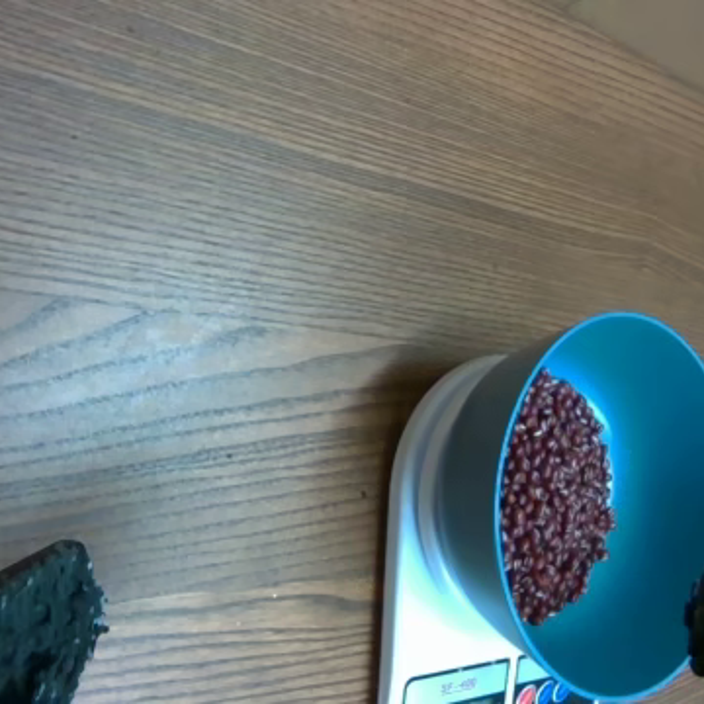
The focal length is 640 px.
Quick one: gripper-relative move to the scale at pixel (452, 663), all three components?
Go 0.022 m right, 0.205 m down and 0.144 m forward.
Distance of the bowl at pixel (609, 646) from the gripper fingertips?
It measures 0.255 m.
